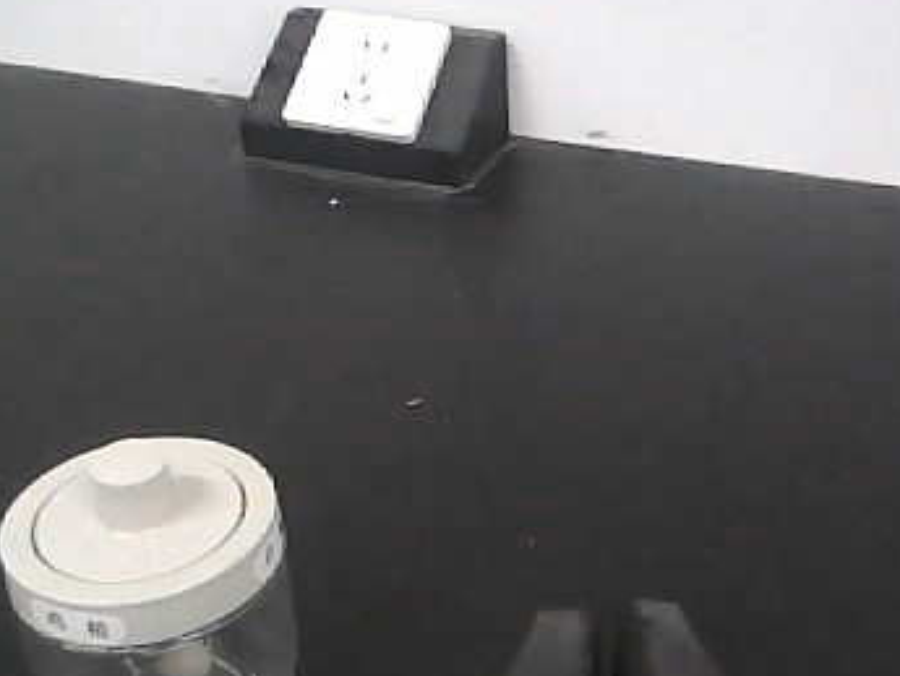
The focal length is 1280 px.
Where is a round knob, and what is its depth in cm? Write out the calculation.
Position in the image: (134, 476)
Opposite edges: (131, 442), (131, 531)
Size in pixels = 531 - 442 = 89 px
True size: about 2.6 cm
Depth = focal length * true size / size in pixels = 1280 * 2.6 / 89 = 37.4 cm
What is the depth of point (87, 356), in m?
0.608
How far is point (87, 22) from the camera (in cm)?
88.8
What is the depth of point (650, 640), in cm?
11.2
